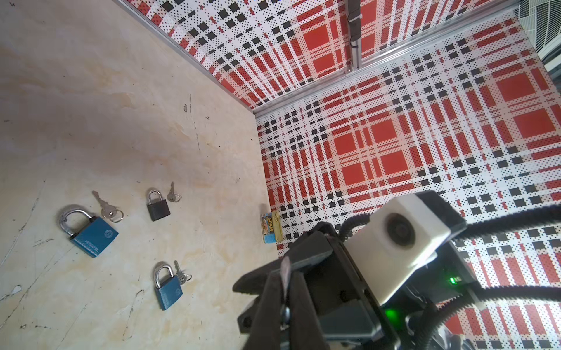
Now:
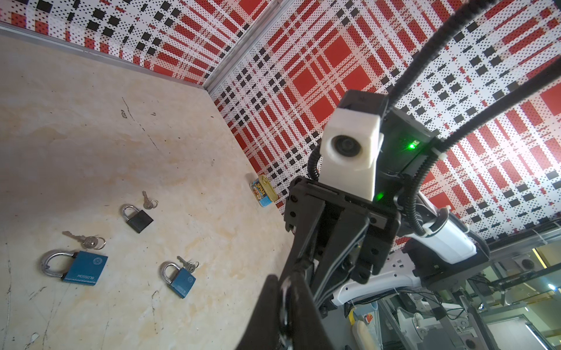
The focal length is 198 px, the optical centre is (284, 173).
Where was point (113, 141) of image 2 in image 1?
[168, 127]
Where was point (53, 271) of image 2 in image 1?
[67, 226]
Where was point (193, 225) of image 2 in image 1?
[200, 234]
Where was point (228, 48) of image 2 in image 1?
[288, 90]
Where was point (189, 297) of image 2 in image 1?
[168, 311]
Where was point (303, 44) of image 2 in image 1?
[354, 113]
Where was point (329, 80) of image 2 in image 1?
[368, 152]
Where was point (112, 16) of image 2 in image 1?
[211, 32]
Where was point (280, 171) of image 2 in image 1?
[292, 213]
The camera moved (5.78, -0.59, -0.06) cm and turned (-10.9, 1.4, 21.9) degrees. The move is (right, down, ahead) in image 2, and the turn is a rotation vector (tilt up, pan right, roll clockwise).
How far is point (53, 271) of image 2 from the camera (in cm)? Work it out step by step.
Same point in image 1: (67, 226)
Lens distortion: small, but non-square pixels can throw off triangulation
Depth ≈ 25.7 cm
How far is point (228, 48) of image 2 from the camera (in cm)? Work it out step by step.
Same point in image 1: (288, 90)
Lens distortion: small, but non-square pixels can throw off triangulation
Depth ≈ 75.5 cm
